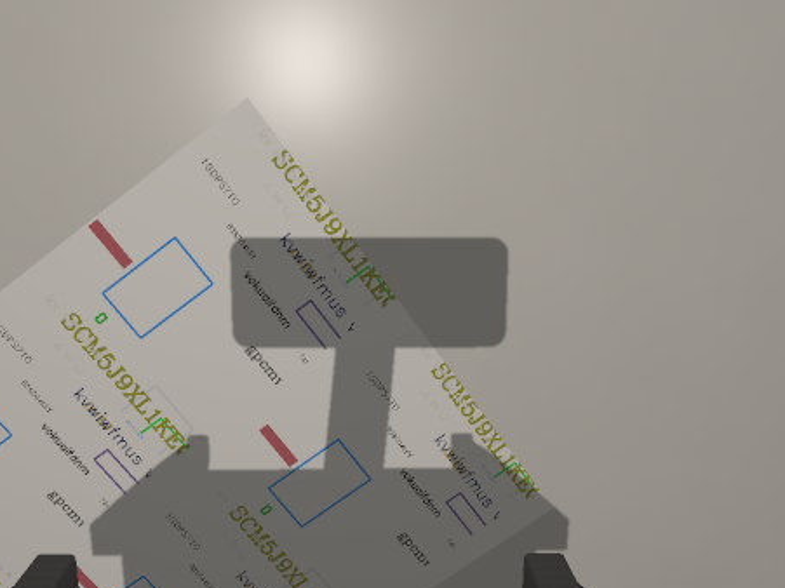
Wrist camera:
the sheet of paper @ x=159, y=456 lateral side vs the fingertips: left
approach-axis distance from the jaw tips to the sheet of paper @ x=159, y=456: 16 centimetres
